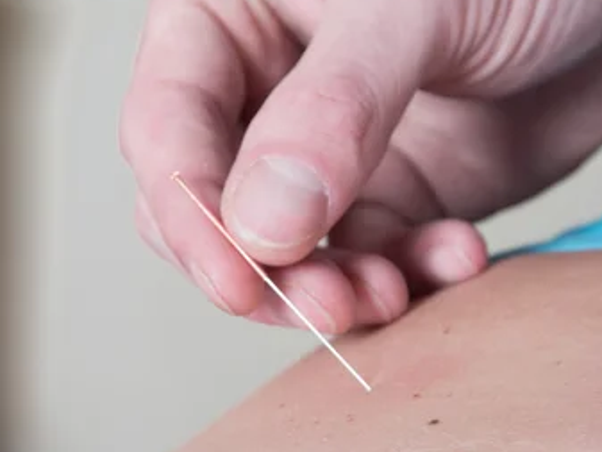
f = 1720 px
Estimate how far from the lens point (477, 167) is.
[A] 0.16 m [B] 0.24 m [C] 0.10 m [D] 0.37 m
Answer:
D
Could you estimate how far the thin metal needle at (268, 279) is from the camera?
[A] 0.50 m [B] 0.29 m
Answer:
B
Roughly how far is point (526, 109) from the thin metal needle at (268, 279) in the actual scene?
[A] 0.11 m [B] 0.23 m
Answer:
A
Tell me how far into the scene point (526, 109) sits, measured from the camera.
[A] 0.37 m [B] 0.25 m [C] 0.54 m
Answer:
A
